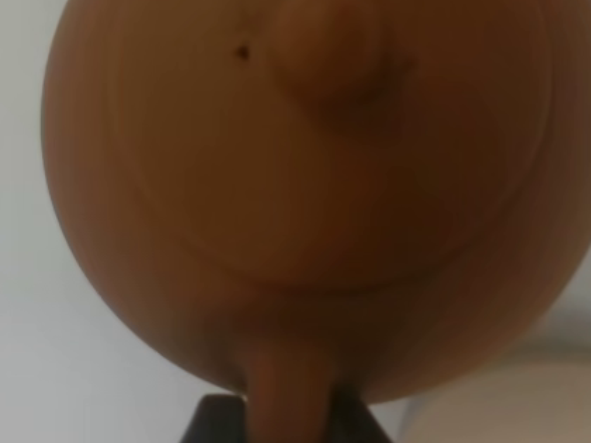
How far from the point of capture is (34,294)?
0.867 ft

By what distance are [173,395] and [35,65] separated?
0.104 metres

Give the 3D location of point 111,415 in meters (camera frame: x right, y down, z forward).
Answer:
(-0.057, 0.061, 0.268)

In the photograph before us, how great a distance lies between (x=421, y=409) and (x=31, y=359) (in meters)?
0.129

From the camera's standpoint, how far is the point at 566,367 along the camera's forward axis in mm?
207

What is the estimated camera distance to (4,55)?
0.238 m

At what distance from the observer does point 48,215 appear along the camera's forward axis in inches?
9.94

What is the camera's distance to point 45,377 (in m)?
0.274

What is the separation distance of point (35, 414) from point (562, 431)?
0.543 ft

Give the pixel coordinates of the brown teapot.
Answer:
[329,120]

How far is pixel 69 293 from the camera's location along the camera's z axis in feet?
0.849

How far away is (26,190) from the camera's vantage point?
0.252 metres

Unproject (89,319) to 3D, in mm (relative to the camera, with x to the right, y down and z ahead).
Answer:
(-63, 30, 259)

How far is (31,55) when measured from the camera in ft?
0.770
